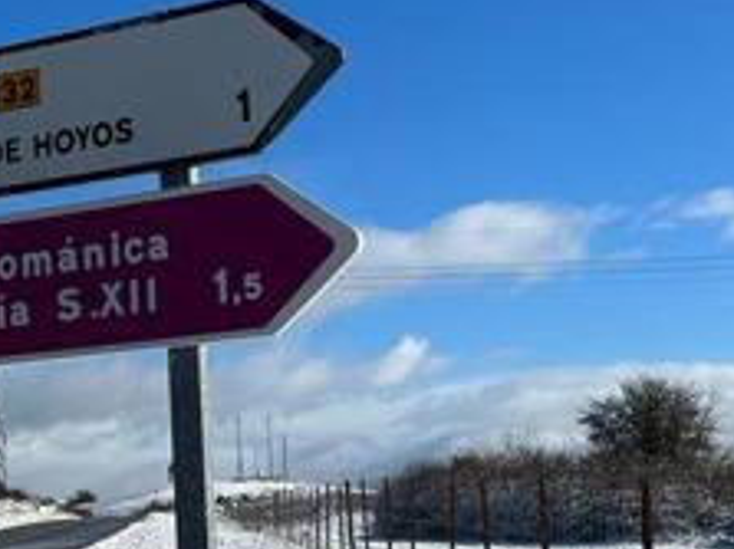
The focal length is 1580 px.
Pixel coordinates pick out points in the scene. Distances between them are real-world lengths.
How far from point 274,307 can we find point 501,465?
3630 cm

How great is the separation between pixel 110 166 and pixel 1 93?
0.62 meters

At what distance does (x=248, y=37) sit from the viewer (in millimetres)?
5123

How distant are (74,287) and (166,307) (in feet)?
1.30

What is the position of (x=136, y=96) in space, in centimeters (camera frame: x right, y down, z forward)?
(-78, -60, 532)

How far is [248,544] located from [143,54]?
117 ft

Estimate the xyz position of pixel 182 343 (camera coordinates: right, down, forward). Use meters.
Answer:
(-0.60, 0.23, 5.13)

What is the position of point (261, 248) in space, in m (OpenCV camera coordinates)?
(-0.34, -0.08, 5.00)

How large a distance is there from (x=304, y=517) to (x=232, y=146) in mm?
41752

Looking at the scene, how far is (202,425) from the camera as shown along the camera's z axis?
5.15 metres

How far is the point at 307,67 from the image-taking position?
5.00 meters

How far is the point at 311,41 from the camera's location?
502 cm

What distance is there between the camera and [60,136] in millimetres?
5479

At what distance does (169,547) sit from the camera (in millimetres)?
40950

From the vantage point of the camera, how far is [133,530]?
58427 millimetres

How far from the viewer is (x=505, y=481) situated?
34974 mm

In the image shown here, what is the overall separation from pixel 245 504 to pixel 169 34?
65.2m

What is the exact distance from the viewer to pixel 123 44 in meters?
5.38
